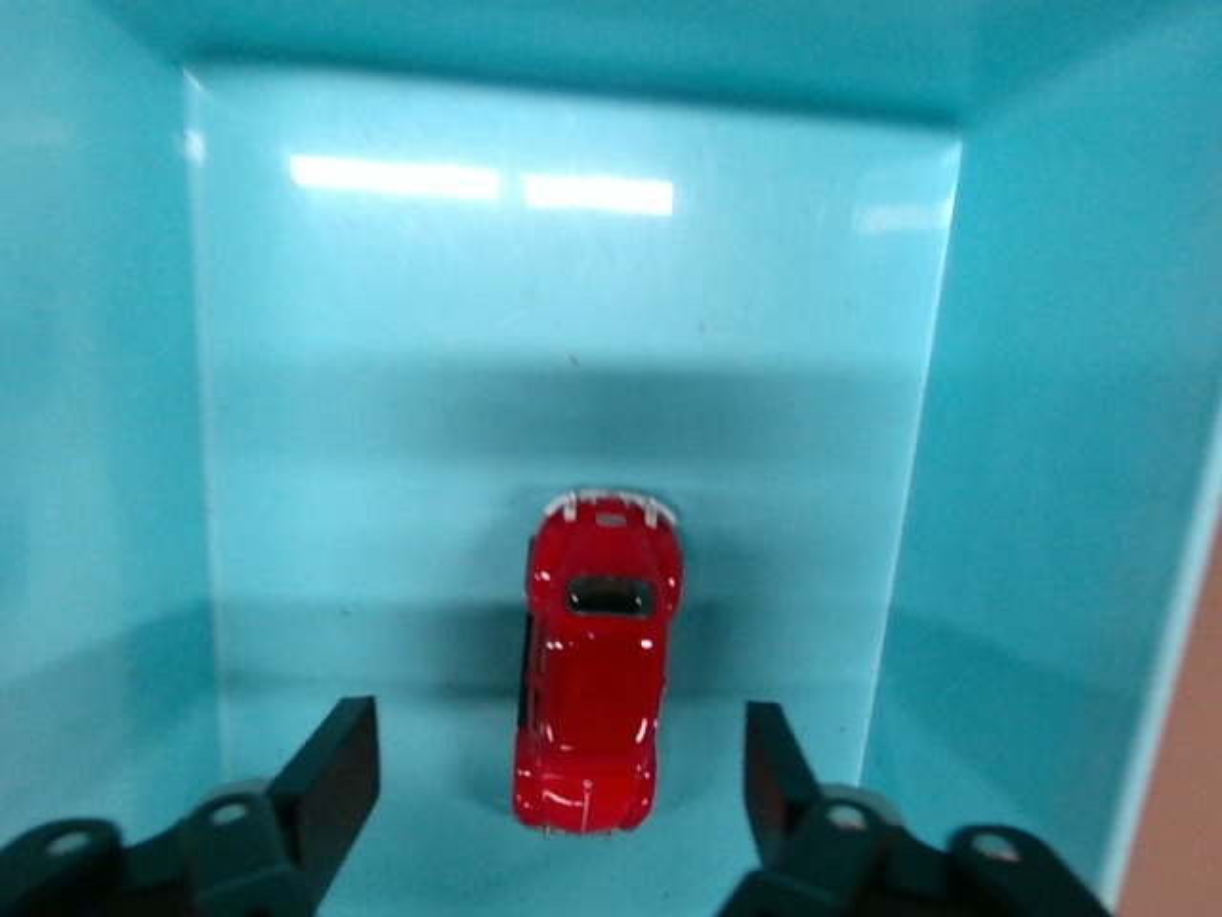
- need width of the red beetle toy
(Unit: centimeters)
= 4.1
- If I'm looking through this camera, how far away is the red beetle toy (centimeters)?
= 20.2
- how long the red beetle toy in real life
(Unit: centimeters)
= 10.1
